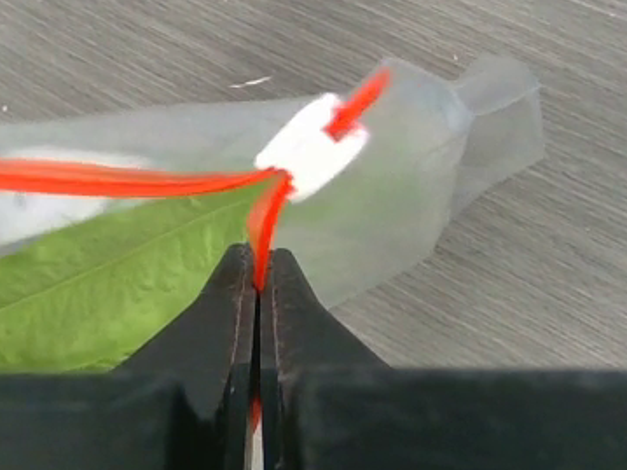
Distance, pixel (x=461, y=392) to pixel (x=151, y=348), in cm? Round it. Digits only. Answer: 6
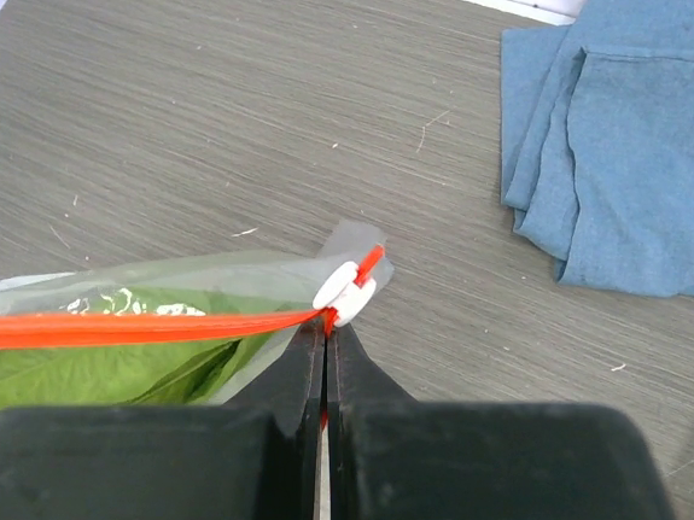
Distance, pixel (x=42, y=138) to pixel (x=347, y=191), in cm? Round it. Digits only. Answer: 34
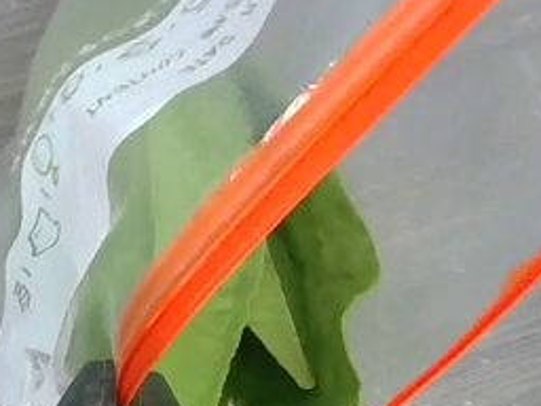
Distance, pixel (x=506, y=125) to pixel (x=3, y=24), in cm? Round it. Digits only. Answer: 26
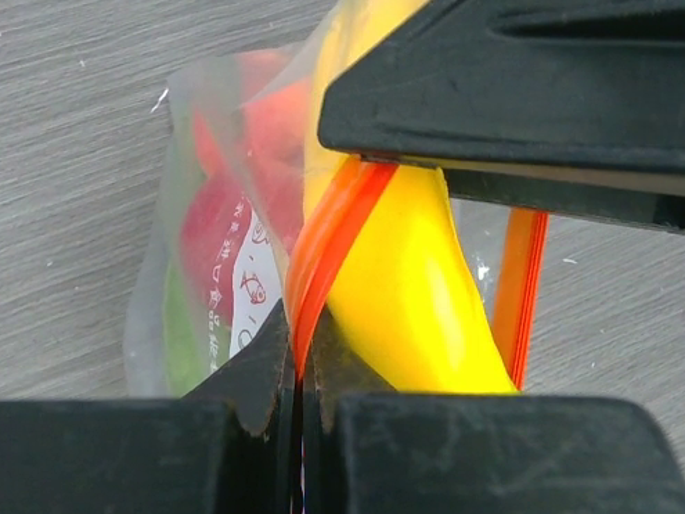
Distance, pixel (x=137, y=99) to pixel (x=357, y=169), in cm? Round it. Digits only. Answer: 28
